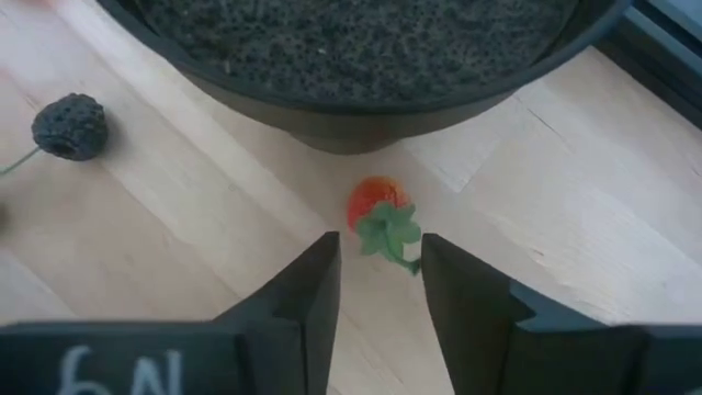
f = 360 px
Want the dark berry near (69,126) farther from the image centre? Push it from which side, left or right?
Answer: right
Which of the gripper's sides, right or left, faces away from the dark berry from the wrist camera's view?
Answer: right
